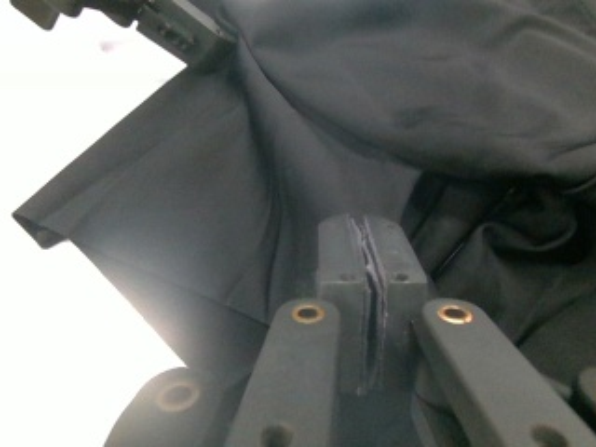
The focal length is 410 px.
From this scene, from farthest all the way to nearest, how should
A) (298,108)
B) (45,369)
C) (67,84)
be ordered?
(67,84)
(298,108)
(45,369)

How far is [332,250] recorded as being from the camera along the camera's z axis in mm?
88

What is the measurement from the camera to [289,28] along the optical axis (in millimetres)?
191

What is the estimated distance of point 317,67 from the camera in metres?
0.181

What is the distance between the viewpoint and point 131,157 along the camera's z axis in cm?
17.3

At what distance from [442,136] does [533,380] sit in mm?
119

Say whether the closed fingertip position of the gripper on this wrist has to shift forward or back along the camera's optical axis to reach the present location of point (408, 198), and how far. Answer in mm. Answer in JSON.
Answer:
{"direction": "forward", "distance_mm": 36}

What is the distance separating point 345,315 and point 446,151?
9.6 centimetres

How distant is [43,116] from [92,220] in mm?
81

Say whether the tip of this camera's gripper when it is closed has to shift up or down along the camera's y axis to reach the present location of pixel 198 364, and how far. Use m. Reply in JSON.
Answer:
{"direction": "down", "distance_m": 0.034}

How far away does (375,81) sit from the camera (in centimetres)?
17.5

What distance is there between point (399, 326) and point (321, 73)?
0.439ft

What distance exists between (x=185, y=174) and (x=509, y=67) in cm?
14.8

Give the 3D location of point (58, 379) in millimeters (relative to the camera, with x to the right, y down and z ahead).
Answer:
(-80, 52, 139)

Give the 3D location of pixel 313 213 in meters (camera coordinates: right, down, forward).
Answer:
(0.006, -0.004, 0.144)

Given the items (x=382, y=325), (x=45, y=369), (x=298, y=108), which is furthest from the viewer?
(x=298, y=108)

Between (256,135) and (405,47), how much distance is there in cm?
8.0

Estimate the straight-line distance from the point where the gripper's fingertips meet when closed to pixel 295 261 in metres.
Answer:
0.034

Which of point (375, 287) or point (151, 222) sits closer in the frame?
point (375, 287)

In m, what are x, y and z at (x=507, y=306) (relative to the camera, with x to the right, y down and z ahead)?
(0.061, 0.024, 0.115)

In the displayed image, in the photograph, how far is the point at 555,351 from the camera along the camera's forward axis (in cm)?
10.7

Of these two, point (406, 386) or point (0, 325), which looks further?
point (0, 325)

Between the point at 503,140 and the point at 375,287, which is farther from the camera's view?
the point at 503,140

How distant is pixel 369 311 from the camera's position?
80 mm

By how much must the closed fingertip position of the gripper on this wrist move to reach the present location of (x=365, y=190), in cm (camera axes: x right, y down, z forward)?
(1.0, -1.9, 3.7)

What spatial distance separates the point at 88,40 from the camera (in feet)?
0.766

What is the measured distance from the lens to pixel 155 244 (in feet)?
0.503
